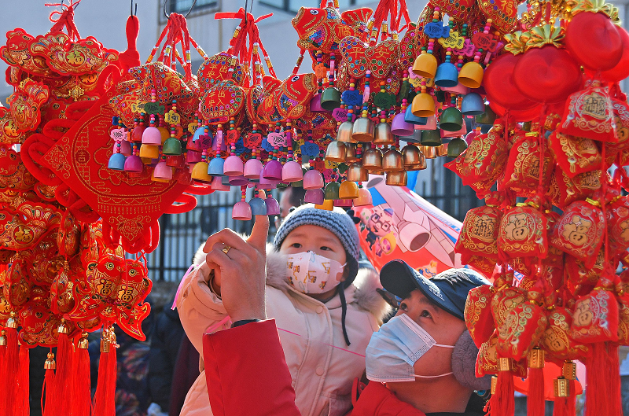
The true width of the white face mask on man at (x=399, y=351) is 0.14 m.
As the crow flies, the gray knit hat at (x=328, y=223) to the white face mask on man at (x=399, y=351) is 0.34 m.
